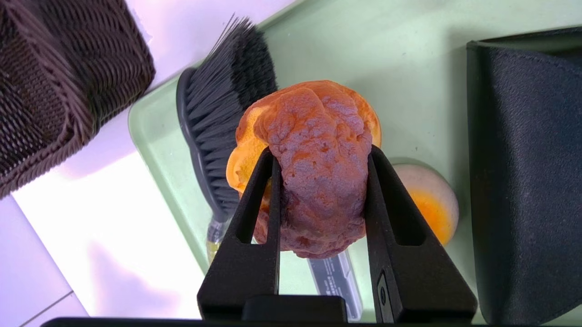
Input: Which object lies further away from the lens, the surface at (34, 173) or the surface at (433, 22)?
Output: surface at (34, 173)
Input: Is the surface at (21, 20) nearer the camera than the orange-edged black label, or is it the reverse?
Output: not in the image
